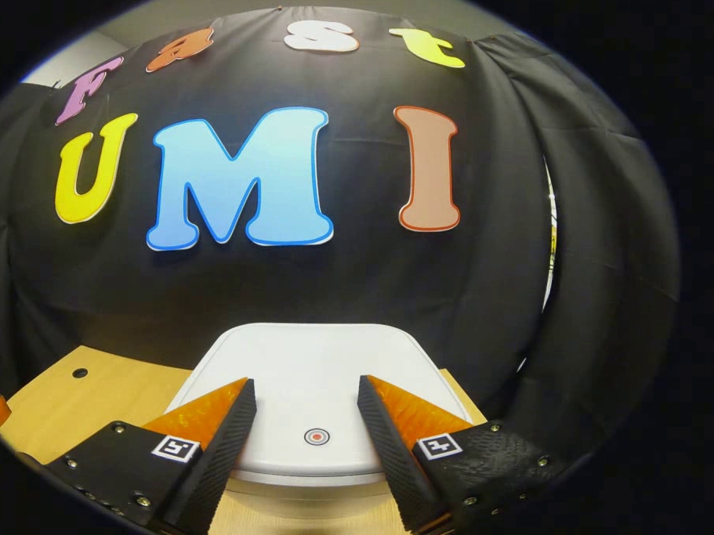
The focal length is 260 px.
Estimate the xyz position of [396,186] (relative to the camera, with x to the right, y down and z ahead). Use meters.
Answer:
(0.081, -0.173, 0.451)

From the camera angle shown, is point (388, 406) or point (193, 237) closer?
point (388, 406)

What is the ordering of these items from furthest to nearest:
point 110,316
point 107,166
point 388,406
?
point 110,316 → point 107,166 → point 388,406

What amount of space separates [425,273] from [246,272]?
363 mm

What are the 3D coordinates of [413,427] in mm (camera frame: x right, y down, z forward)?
(29, 77, 87)

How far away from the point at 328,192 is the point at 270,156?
4.90 inches

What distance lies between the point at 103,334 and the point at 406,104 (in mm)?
971

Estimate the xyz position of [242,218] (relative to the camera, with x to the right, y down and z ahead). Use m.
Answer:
(-0.190, -0.096, 0.386)

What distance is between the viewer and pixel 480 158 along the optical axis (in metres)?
0.49

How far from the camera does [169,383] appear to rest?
0.40 meters

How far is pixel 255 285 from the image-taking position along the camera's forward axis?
0.43m

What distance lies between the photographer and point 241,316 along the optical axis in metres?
0.44

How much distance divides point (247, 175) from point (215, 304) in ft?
0.93

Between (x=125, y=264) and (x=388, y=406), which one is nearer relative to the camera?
(x=388, y=406)

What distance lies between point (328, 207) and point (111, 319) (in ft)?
1.96

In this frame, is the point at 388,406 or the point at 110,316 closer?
the point at 388,406

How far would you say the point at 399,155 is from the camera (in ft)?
1.44

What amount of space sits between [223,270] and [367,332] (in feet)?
0.99

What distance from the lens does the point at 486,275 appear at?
554mm

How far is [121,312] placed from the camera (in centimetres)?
37.8

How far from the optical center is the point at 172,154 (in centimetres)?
33.3

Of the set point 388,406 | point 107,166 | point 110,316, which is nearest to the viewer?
point 388,406

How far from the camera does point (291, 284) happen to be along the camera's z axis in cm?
44.7
